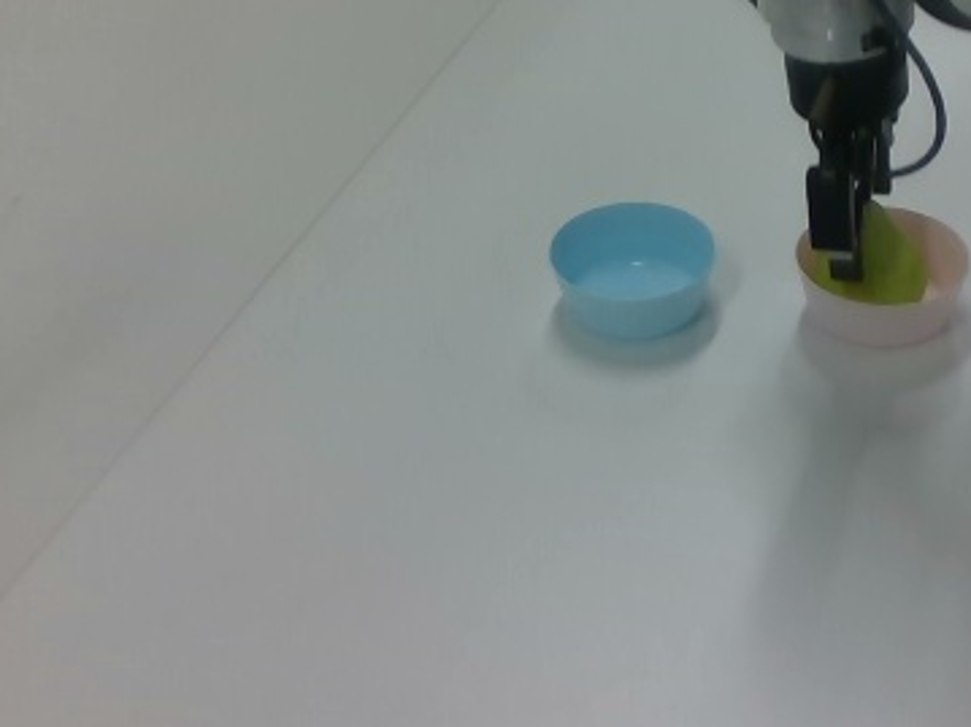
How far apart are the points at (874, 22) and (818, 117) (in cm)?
7.8
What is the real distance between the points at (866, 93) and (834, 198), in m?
0.066
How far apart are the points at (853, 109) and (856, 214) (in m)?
0.075
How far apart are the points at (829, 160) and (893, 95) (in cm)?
5.6
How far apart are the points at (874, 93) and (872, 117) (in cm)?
1.7
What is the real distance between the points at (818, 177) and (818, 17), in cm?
10.3
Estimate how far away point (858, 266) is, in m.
1.057
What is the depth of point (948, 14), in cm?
85.7
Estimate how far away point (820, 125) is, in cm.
101.0
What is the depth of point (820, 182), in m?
1.000
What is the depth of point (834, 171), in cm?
100.4
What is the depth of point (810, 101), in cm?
100.4
